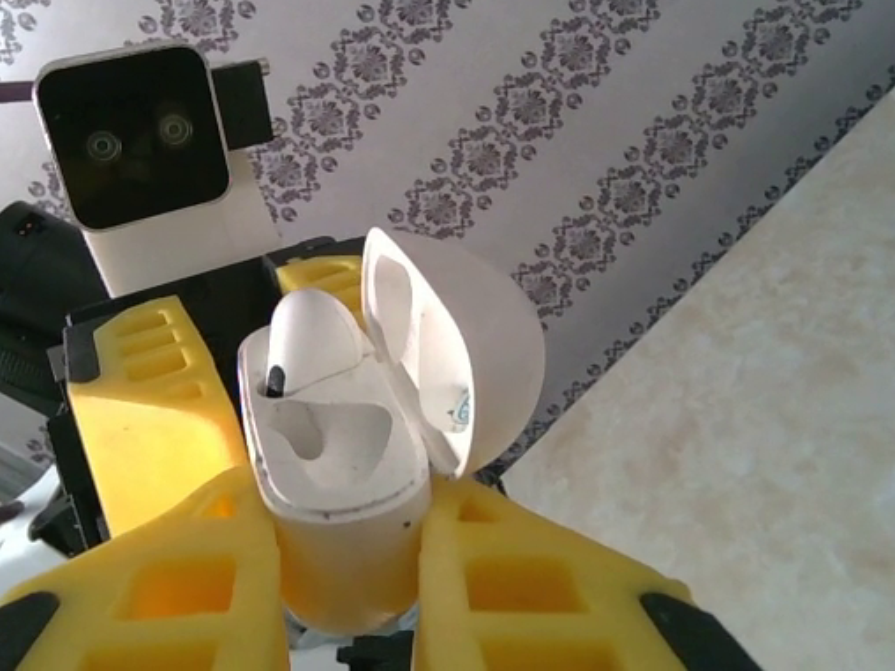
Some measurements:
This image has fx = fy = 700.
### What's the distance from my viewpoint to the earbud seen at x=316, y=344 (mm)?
approximately 100 mm

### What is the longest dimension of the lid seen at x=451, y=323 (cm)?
approximately 3.2 cm

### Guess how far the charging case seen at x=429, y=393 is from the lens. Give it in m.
approximately 0.094 m

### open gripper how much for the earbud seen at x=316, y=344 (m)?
approximately 0.013 m

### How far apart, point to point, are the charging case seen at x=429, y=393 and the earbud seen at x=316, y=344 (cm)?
approximately 1.8 cm

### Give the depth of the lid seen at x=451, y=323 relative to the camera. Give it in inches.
approximately 3.4 in

